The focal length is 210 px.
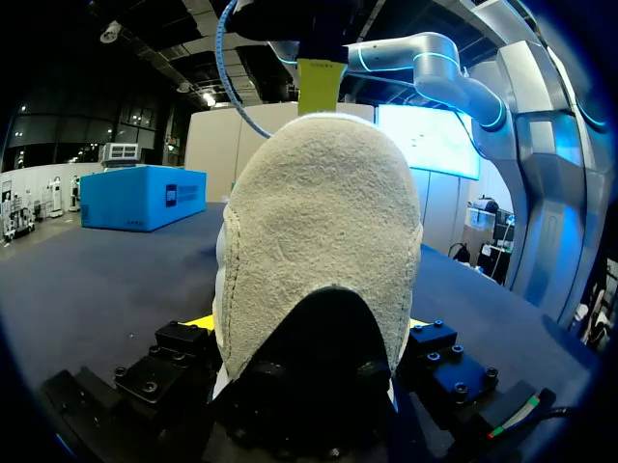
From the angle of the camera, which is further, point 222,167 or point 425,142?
point 222,167

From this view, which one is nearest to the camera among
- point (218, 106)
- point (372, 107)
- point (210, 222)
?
point (210, 222)

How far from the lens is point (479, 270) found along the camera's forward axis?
5.619ft

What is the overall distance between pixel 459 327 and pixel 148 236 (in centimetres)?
49.5

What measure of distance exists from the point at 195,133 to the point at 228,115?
0.52m

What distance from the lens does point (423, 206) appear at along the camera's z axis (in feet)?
7.21

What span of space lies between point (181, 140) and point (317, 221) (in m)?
6.15

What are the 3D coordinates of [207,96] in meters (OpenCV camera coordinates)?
(-2.645, -3.677, 3.976)

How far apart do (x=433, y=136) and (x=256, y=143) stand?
1892 millimetres

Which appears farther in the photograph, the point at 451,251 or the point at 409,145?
the point at 451,251

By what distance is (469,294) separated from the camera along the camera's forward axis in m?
0.20

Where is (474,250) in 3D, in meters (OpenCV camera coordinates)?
(2.281, 0.193, 2.095)

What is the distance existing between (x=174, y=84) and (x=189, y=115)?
44.45 inches

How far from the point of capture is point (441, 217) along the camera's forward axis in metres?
2.17

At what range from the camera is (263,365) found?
0.05m

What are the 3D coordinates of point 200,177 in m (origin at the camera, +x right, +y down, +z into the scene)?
(-0.361, -0.197, 0.603)

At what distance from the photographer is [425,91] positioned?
324mm

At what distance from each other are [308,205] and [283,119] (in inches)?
93.84

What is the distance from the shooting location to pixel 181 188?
0.47 meters

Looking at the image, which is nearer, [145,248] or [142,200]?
[145,248]

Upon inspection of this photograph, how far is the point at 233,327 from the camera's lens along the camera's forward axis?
0.177ft

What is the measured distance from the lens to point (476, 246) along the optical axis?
207.2 cm

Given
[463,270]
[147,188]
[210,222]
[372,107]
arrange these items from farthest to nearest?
[372,107] > [210,222] > [147,188] > [463,270]
